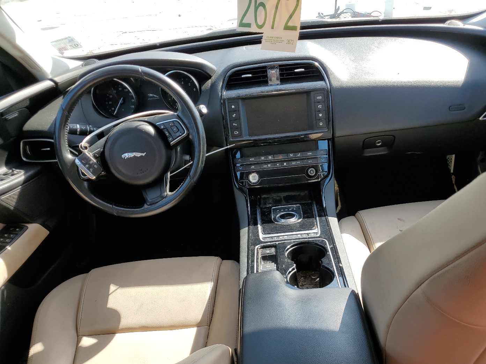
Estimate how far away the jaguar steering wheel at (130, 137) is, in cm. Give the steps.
Edge pixels: (129, 64), (129, 217)
Physical size ≈ 38.4 cm
Size in the image = 217 − 64 = 153 px
Focal length ≈ 420 px
Distance = focal length × physical size ÷ size in the image = 420 × 38.4 ÷ 153 = 105.4 cm
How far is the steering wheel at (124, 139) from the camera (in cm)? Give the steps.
Edge pixels: (53, 140), (205, 140)
Physical size ≈ 38.1 cm
Size in the image = 205 − 53 = 152 px
Distance = focal length × physical size ÷ size in the image = 420 × 38.1 ÷ 152 = 105.3 cm
